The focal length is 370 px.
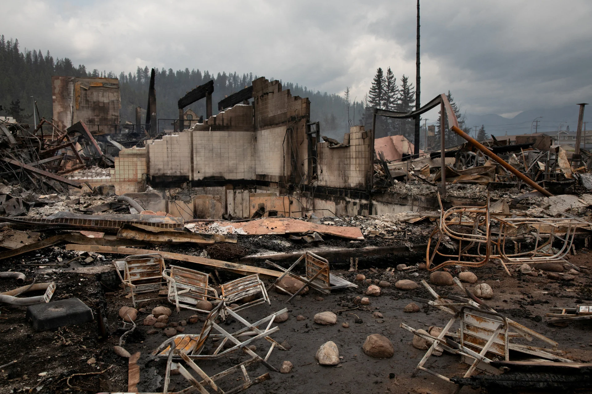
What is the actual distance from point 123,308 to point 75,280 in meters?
0.83

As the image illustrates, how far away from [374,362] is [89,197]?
10.8 meters

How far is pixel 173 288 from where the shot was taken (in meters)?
4.63

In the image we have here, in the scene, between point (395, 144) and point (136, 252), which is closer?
point (136, 252)

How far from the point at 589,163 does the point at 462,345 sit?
524 inches

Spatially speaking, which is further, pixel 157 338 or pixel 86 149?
pixel 86 149

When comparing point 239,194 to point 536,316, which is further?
point 239,194

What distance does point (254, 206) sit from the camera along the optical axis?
1242 cm

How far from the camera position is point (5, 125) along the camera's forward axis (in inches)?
528

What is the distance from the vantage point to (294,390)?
2.94 m

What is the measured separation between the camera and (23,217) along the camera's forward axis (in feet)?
19.9

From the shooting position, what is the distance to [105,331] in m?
3.52

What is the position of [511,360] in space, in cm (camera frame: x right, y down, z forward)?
(167, 127, 284)

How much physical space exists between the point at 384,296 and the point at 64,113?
37.8 metres

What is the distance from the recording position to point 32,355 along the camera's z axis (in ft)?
9.04

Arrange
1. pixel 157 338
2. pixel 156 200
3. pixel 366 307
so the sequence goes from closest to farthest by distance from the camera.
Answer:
pixel 157 338, pixel 366 307, pixel 156 200

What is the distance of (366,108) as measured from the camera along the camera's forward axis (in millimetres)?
57656

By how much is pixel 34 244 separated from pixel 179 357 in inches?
149

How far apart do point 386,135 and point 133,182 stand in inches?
2060

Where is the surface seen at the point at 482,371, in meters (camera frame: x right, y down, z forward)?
(1.44, 1.34, 2.82)

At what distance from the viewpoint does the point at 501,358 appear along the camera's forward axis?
9.31ft

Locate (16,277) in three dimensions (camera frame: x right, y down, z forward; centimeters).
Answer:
(-332, 96, 436)

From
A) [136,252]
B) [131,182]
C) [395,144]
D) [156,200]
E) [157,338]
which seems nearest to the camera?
[157,338]
